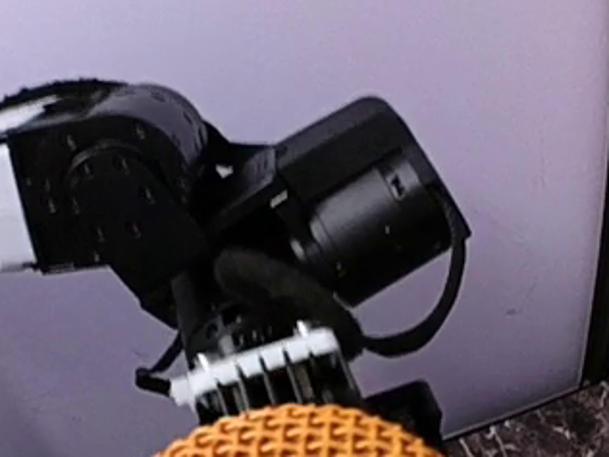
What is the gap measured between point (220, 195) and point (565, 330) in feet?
2.196

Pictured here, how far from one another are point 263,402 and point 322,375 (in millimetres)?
14

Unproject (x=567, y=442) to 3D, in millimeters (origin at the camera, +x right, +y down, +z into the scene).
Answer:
(301, 237, 682)

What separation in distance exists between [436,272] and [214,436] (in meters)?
0.640

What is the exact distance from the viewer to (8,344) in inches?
21.52

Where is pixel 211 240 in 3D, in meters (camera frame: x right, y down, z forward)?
(-0.033, 0.004, 0.234)

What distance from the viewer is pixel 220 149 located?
283 millimetres

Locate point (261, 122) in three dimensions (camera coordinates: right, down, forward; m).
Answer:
(-0.038, -0.093, 0.573)

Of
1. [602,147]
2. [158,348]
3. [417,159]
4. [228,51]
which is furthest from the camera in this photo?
[602,147]

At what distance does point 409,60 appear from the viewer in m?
0.601

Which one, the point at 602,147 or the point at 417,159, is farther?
the point at 602,147

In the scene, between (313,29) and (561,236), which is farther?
(561,236)

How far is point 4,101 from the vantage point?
266mm

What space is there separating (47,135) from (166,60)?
0.326 metres

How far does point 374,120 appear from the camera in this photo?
240mm

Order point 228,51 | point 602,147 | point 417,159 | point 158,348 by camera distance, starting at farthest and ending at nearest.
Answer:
1. point 602,147
2. point 158,348
3. point 228,51
4. point 417,159

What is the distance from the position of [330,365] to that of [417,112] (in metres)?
0.518

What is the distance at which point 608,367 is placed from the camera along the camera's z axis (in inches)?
31.97

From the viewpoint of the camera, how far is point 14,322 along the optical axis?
21.38 inches

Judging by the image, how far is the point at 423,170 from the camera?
0.785 ft

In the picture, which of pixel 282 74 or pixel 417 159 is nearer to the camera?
pixel 417 159

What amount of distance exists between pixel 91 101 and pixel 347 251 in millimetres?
112

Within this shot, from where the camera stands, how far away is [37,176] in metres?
0.223
